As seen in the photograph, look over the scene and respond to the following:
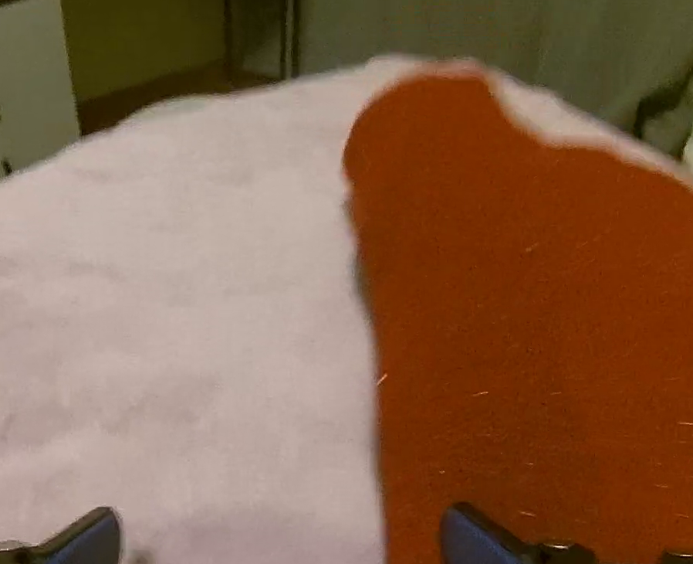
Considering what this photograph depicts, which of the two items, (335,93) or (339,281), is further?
(335,93)

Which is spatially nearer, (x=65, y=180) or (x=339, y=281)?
(x=339, y=281)

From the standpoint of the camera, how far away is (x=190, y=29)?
5.678 ft

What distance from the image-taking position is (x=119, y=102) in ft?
5.417

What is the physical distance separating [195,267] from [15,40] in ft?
3.399

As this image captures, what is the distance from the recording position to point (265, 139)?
40.9 centimetres

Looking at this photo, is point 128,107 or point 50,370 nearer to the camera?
point 50,370

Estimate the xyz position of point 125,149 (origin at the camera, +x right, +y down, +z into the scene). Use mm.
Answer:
(-155, -99, 385)

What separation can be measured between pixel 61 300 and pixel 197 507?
0.136 metres

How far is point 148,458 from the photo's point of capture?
19.2cm

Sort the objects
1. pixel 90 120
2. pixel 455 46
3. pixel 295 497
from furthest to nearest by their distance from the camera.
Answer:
pixel 90 120, pixel 455 46, pixel 295 497

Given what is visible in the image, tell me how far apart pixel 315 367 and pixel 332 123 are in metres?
0.258

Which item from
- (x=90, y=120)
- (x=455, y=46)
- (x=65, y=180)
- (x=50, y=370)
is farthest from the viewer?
(x=90, y=120)

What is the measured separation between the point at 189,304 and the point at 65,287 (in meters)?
0.066

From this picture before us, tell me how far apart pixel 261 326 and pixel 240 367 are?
0.089 ft

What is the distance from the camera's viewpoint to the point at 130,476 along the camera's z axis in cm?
18.4

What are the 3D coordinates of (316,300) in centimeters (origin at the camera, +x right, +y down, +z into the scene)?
(-1.4, 0.9, 27.1)

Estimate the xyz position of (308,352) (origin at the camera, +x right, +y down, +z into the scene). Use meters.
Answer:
(-0.016, 0.030, 0.244)

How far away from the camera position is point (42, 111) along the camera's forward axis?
3.622 feet

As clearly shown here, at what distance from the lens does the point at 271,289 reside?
0.903ft

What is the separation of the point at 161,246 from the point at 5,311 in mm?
89

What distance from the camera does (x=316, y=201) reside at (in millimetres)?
346

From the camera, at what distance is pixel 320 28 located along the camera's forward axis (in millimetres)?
1559
